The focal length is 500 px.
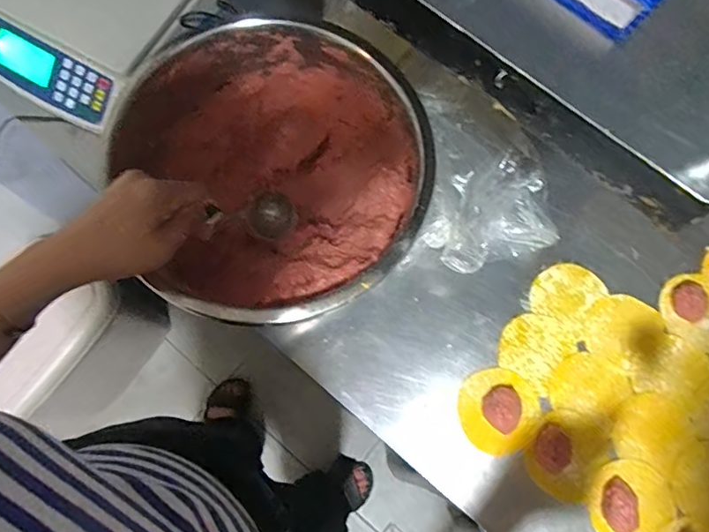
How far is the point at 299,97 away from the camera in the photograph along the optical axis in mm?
525

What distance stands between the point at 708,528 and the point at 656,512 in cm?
4.4

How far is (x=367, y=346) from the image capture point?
517 millimetres

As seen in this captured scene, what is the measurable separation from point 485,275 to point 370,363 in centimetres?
15.2

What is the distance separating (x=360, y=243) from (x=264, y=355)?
3.191 feet

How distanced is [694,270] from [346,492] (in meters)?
0.91

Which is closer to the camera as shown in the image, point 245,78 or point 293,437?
point 245,78

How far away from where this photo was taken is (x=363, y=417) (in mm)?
501

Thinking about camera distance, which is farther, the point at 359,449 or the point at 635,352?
the point at 359,449

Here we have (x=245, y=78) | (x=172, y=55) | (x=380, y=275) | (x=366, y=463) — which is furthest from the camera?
(x=366, y=463)

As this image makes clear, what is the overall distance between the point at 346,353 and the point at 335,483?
797mm

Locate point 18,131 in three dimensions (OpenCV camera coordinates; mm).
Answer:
(-524, -209, 779)

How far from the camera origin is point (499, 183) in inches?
20.31

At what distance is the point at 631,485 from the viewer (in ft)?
1.58

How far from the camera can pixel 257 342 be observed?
1348 millimetres

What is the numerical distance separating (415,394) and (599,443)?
0.606 ft

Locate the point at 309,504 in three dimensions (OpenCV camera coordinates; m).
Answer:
(-0.103, 0.553, 1.162)

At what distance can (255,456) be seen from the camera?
47.42 inches

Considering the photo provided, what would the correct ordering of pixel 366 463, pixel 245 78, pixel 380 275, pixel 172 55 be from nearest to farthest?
pixel 380 275 < pixel 172 55 < pixel 245 78 < pixel 366 463

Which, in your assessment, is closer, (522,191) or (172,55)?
(172,55)

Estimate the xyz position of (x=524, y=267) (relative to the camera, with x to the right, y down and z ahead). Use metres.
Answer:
(0.181, 0.002, 0.535)

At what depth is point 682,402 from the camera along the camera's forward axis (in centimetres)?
50.7

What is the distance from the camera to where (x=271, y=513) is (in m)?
1.15
